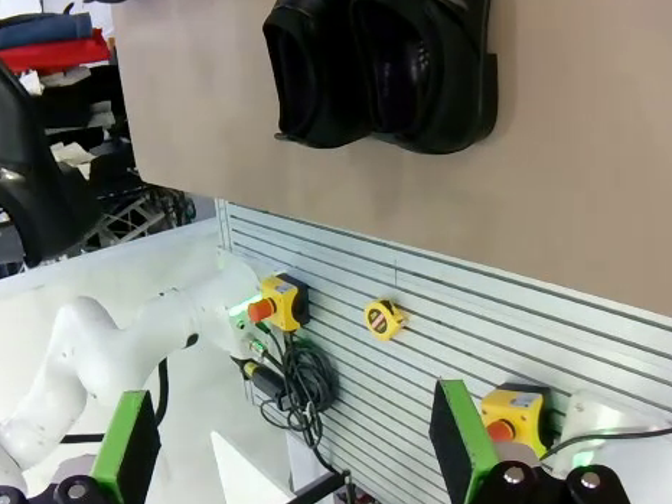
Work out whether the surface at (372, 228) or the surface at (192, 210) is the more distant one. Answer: The surface at (192, 210)
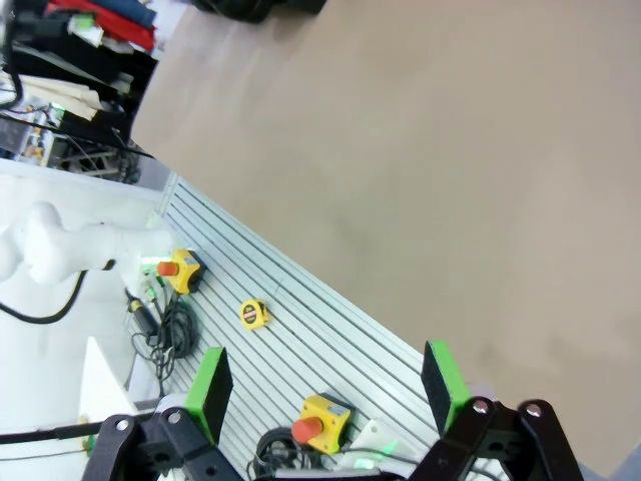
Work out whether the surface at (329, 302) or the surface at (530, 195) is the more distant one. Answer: The surface at (329, 302)
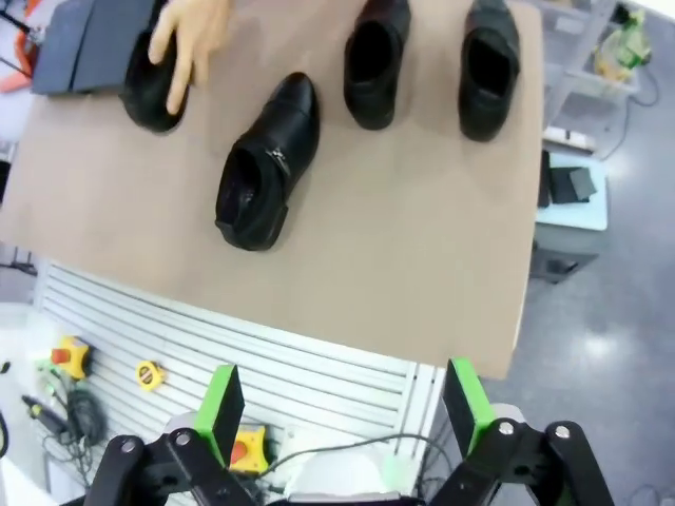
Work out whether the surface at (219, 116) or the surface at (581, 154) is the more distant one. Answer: The surface at (581, 154)
